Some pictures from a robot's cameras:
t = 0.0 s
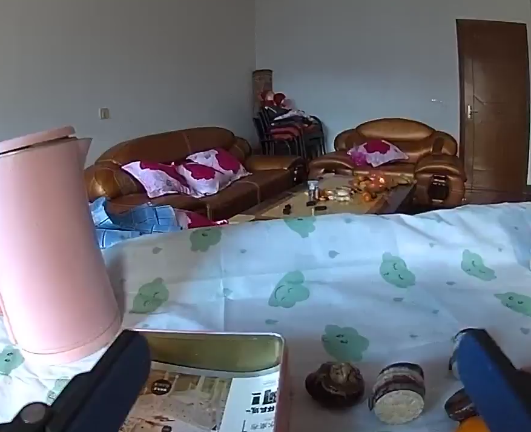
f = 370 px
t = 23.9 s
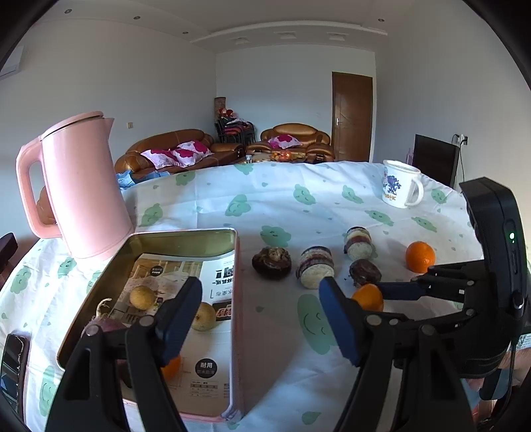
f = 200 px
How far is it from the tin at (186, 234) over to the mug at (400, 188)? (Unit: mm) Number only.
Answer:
440
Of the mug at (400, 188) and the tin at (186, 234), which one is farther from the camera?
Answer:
mug
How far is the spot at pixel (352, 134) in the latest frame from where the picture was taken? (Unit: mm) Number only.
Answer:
3671
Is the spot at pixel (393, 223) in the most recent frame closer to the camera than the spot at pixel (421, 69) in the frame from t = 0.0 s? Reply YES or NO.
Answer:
YES
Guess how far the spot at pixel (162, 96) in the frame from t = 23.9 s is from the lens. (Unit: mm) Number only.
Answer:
2517
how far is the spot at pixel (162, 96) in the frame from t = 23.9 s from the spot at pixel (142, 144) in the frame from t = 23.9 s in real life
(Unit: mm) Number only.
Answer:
1061
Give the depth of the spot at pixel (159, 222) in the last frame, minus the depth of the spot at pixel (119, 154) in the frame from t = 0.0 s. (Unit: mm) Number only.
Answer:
-2332
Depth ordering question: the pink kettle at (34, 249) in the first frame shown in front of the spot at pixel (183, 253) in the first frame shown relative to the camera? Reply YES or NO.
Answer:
YES
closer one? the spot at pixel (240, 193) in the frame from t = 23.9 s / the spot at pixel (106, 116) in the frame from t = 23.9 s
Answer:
spot at pixel (240, 193) in the frame from t = 23.9 s
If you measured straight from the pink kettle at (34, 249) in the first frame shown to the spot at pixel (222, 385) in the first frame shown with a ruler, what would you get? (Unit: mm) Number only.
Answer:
216
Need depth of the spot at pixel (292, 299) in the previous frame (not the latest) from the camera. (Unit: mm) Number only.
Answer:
434
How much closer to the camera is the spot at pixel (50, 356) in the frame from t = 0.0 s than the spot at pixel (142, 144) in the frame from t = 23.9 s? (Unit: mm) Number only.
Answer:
1897
